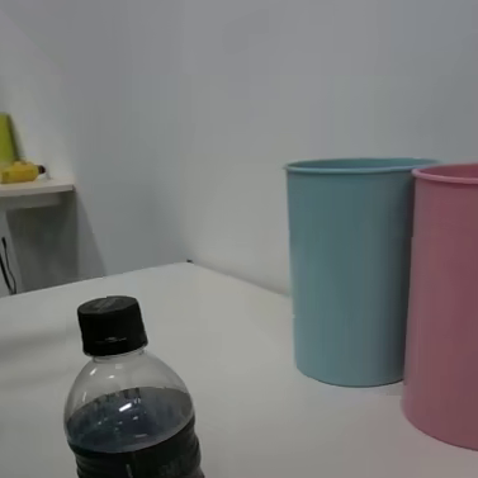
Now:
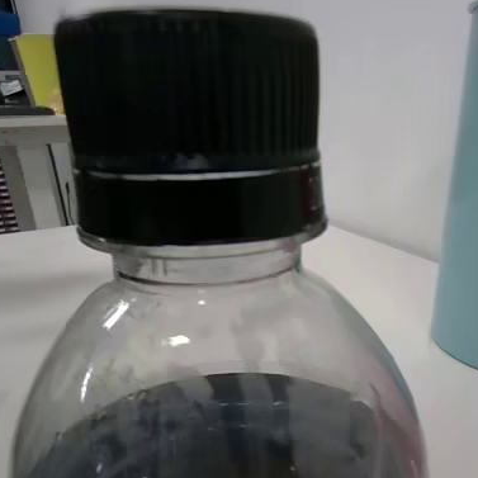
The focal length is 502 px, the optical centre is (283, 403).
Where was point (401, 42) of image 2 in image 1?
[271, 151]
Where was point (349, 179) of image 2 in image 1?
[248, 244]
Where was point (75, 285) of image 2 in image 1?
[40, 343]
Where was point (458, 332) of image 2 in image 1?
[307, 358]
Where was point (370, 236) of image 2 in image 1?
[268, 286]
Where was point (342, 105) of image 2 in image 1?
[238, 190]
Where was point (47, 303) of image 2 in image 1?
[21, 358]
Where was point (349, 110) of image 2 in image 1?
[242, 194]
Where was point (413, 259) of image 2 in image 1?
hidden
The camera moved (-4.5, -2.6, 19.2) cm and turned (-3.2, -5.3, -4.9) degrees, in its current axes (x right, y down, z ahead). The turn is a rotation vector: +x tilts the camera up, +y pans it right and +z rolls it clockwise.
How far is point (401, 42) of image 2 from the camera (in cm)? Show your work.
In image 1: (271, 151)
Lens distortion: too large to triangulate
Depth ≈ 55.5 cm
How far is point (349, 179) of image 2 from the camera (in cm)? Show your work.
In image 1: (248, 244)
Lens distortion: small
Corrected for the turn = (248, 244) rotated by (3.2, 5.3, 4.9) degrees = (309, 212)
Parallax in x = 309 − 349 = -40 px
Pixels from centre = 309 − 283 = 26 px
Depth = (focal length × move right − pixels from centre × move ahead) / parallax = (502 × (-4.5) − 26 × 19.2) / (-40) = (-2259 − 499.2) / (-40) = -2758.2 / (-40) = 69.0 cm
